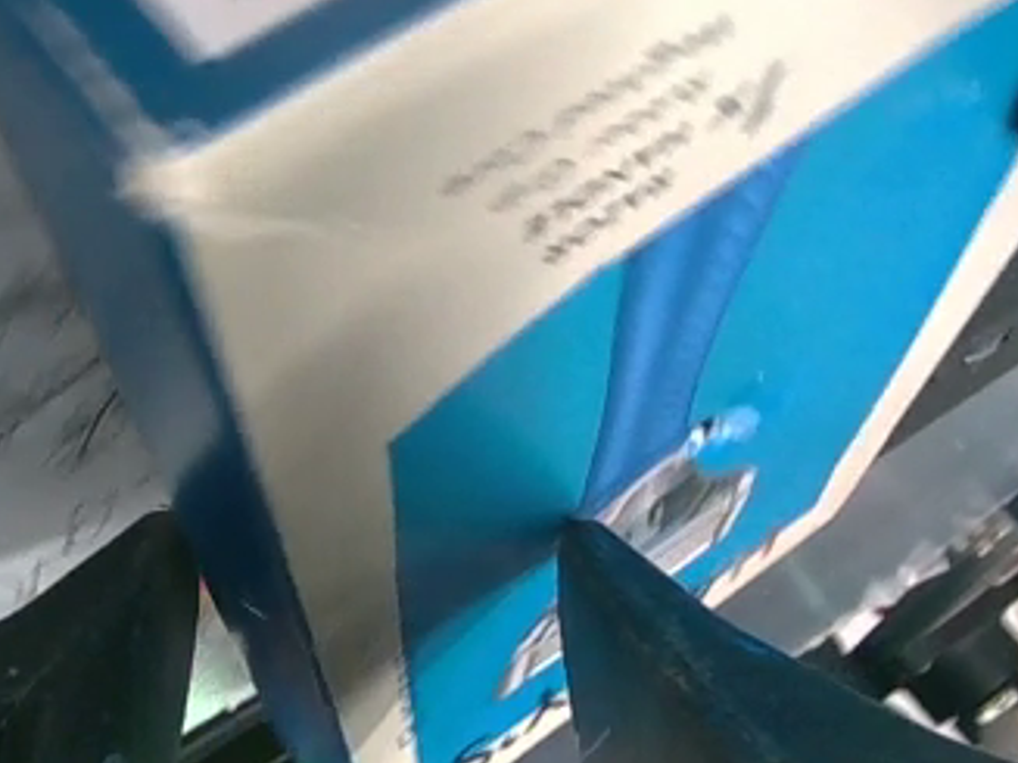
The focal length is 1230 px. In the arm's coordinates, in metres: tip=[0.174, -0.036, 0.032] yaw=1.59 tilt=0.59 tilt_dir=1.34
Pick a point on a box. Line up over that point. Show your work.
Box: pixel (512, 42)
Going straight down, the gripper lands at: (283, 411)
Gap right in the picture: about 0.000 m
Gap up in the picture: about 0.090 m
Picture right, in the arm's axes = (cos(yaw), sin(yaw)) = (cos(1.59), sin(1.59)) = (-0.019, 1.000)
Picture up, in the arm's axes = (-sin(yaw), cos(yaw)) = (-1.000, -0.019)
Move = gap right * picture right + gap up * picture up = 0.000 * (-0.019, 1.000) + 0.090 * (-1.000, -0.019) = (-0.090, -0.002) m
Goal = tip + move = (0.174, -0.036) + (-0.090, -0.002) = (0.084, -0.038) m
Distance to move = sqrt((-0.090)^2 + (-0.002)^2) = 0.090 m
Lined up before moving (within 0.02 m)? 0.090 >= 0.02, so no
